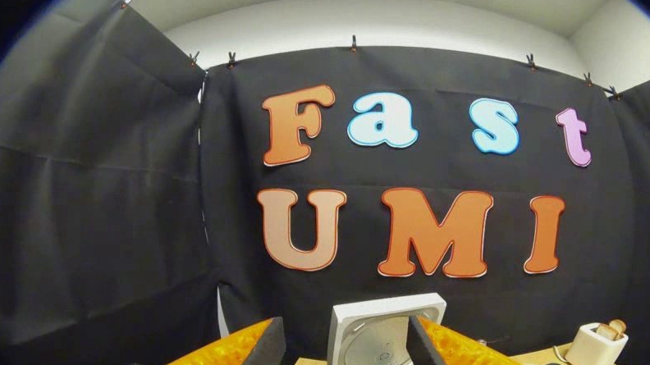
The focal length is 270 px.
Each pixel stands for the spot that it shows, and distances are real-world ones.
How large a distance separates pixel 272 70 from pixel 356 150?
498 millimetres

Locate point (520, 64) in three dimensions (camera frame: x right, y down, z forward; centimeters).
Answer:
(76.0, -58.6, 73.7)

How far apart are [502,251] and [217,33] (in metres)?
1.603

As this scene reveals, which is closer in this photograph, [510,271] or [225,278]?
[510,271]

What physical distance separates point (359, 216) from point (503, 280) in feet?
1.738

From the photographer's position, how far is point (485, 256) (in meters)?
0.660

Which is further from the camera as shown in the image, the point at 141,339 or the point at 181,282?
the point at 181,282

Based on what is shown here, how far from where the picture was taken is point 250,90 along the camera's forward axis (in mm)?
922

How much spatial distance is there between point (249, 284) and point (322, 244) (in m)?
0.350

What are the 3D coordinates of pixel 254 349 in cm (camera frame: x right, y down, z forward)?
(-3.6, 8.6, 9.6)

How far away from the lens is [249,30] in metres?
1.011

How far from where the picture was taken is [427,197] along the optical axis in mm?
730

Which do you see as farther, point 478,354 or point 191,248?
point 191,248

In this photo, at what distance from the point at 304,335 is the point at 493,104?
1136 millimetres

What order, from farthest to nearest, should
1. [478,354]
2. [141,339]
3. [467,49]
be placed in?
[467,49] → [141,339] → [478,354]

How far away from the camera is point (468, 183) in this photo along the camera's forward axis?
0.708 meters

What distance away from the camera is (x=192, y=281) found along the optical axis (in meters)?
0.749

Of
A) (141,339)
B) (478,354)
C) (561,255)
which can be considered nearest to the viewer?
(478,354)

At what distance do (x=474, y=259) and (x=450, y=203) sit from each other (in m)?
0.210

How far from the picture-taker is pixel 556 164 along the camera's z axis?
2.158 feet

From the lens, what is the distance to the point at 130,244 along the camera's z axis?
1.770 feet

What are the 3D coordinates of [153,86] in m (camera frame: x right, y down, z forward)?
(-0.582, -0.390, 0.695)

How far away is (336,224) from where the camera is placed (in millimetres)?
799
